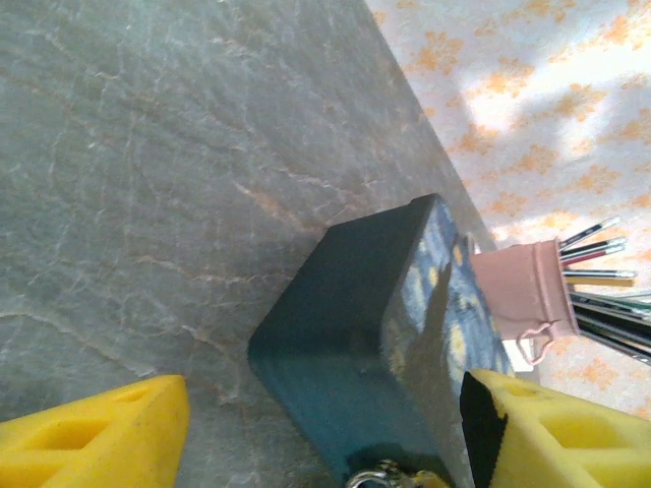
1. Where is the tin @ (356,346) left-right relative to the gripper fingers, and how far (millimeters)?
Centering the tool tip on the tin @ (356,346) calls for a sideways translation of 11 mm right.
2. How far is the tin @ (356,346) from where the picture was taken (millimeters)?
Relative to the camera, the tin @ (356,346) sits at a depth of 148 mm.
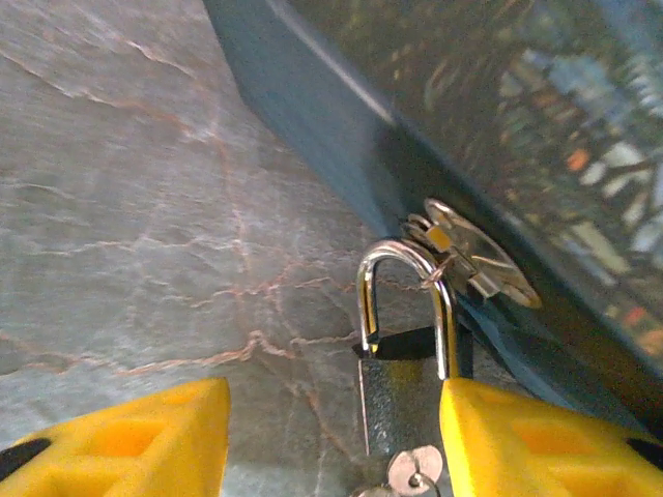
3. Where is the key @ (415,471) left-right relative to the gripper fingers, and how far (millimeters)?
Centering the tool tip on the key @ (415,471) calls for a sideways translation of 22 mm right.
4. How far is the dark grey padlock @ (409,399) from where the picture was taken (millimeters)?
Relative to the camera, the dark grey padlock @ (409,399) sits at a depth of 113 mm.
